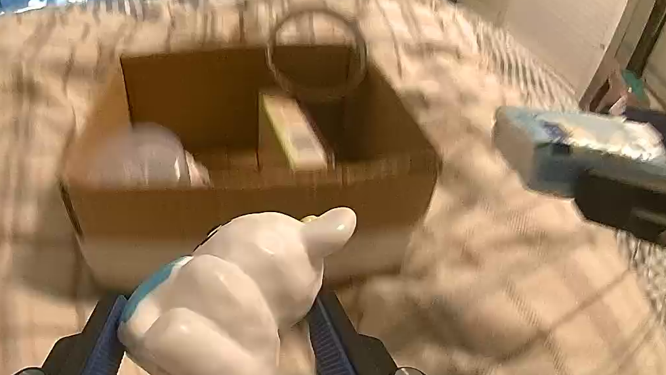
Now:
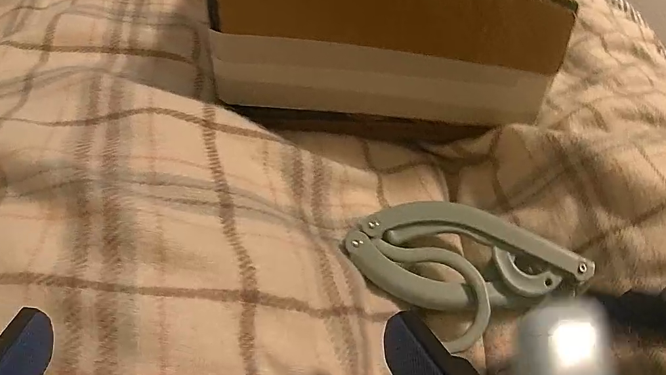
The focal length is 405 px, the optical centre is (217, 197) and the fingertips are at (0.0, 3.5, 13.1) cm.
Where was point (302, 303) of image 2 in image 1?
out of view
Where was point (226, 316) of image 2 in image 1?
out of view
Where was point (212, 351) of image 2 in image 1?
out of view
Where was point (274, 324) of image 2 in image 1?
out of view
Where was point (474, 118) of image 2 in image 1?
[338, 273]
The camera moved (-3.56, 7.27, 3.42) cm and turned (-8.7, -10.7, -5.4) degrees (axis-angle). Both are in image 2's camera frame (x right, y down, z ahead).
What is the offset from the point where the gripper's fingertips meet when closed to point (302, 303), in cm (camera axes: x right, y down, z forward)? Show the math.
Same point in image 1: out of view, so can't triangulate
Depth by eye: about 14.7 cm
Right of the camera: about 3.2 cm
Down from the camera: about 4.0 cm
Offset = (right, down, depth) - fingertips = (3.2, 4.0, 14.7) - (0.0, 3.5, 13.1) = (3.2, 0.5, 1.6) cm
Between the fingers? maybe
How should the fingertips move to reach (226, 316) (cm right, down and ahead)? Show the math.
Same point in image 1: out of view, so can't triangulate
Depth by eye: about 13.1 cm
Right of the camera = (x - centre x) * depth / focal length = (226 - 217) * 13.1 / 405 = 0.3 cm
Down from the camera = (y - centre y) * depth / focal length = (316 - 197) * 13.1 / 405 = 3.8 cm
Offset = (right, down, depth) - fingertips = (0.3, 3.8, 13.1) - (0.0, 3.5, 13.1) = (0.3, 0.3, 0.0) cm
Between the fingers? yes
